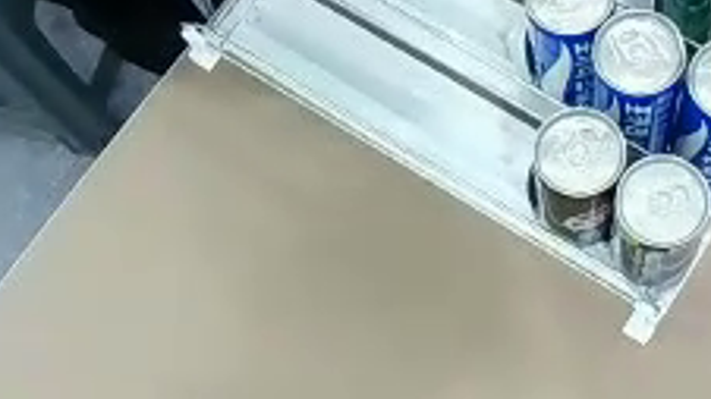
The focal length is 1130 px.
- If the camera pans right, will the blue can located at column 640, row 45 drift toward the middle of the frame?
- yes
- To tow the dark can located at column 583, row 155 further from the centre of the photo, which side of it should the rope be tied to, right or left?
- right
- In image coordinates where y increases downward, which object has the bigger y value: the blue can located at column 640, row 45 or the dark can located at column 583, row 155?
- the dark can
